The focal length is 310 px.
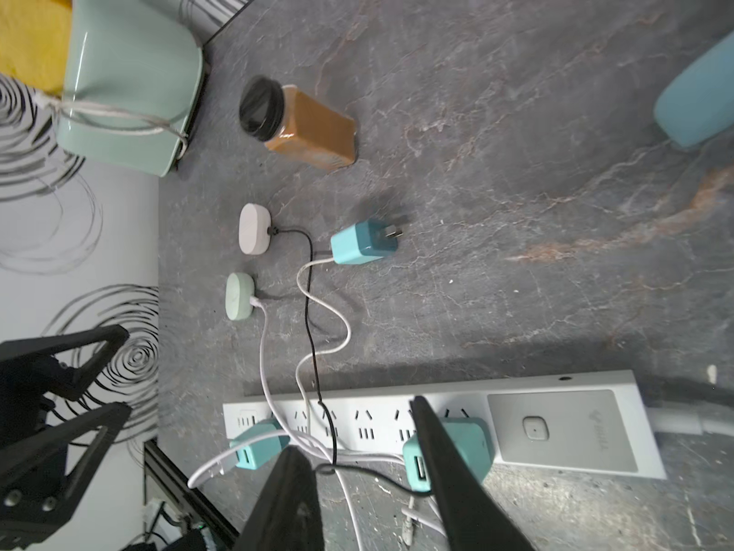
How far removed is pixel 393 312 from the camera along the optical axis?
0.925 ft

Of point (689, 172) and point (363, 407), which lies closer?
point (689, 172)

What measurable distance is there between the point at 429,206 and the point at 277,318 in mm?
208

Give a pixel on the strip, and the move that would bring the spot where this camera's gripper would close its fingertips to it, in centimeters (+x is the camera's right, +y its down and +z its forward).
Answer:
[562, 430], offset (11.7, 3.5, 9.0)

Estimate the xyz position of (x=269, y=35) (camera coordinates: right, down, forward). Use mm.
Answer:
(-137, -313, 425)

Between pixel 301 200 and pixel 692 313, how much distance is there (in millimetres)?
350

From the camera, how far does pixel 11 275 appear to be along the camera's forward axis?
50.5cm

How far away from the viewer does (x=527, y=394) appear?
7.87 inches

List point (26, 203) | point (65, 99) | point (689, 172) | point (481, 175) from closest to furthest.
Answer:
point (689, 172)
point (481, 175)
point (65, 99)
point (26, 203)

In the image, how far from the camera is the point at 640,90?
19.1 cm

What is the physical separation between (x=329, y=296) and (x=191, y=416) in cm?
28.7

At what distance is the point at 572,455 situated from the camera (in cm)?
18.2

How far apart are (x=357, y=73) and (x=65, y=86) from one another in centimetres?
43.0

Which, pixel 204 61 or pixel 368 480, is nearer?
pixel 368 480

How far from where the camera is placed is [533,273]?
22.5 centimetres

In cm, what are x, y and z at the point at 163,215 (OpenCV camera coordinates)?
(-39.0, -10.7, 57.4)

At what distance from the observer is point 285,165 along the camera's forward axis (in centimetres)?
41.3

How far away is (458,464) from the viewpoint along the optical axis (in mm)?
78
